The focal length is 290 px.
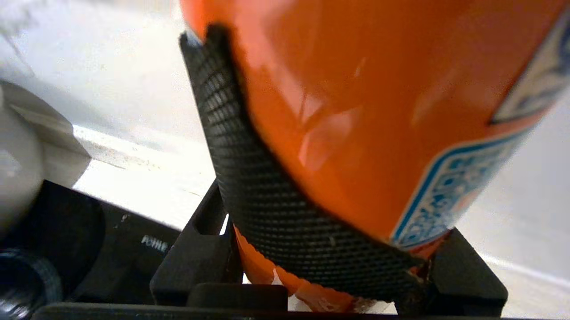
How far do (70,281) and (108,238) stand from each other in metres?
0.053

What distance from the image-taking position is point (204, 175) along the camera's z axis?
1.217 feet

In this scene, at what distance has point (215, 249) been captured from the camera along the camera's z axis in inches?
3.37

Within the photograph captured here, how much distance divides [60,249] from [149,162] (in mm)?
135

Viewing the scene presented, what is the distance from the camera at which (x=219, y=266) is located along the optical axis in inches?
3.17

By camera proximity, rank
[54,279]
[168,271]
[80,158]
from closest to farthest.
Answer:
[168,271], [54,279], [80,158]

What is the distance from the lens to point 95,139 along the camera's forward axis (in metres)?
0.379

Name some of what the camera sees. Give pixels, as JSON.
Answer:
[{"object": "orange bottle", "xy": [356, 111]}]

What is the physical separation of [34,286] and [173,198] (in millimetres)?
159

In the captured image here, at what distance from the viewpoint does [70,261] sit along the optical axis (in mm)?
310

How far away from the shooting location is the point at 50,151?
1.353 ft

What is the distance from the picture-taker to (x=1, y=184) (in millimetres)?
292

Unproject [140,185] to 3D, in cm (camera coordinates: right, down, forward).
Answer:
(-19.2, 2.8, 37.9)

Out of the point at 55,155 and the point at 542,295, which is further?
the point at 55,155

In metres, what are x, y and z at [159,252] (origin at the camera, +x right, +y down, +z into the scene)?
(-0.142, 0.099, 0.321)

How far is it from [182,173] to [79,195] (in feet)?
0.433

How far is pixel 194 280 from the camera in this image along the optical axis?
0.077 meters

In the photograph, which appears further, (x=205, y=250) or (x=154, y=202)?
(x=154, y=202)
